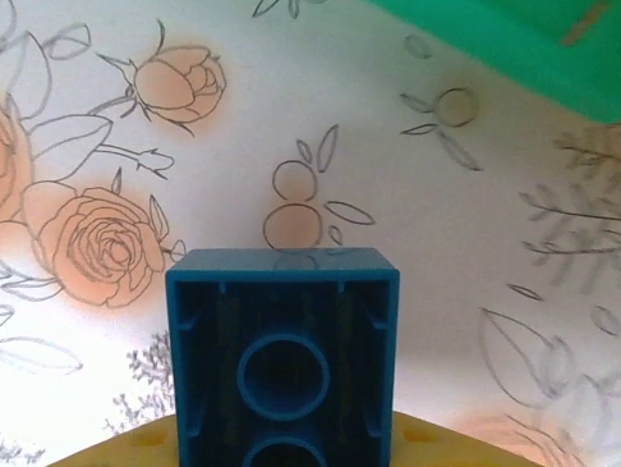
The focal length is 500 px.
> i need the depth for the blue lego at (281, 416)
about 6.9 cm
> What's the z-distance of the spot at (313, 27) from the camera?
about 10.5 cm
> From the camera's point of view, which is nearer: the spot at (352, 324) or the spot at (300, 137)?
the spot at (352, 324)
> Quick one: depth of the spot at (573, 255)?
about 11.1 cm
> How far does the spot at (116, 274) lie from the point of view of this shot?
about 10.9 cm
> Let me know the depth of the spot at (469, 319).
about 11.2 cm
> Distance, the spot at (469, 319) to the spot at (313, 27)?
about 7.1 cm
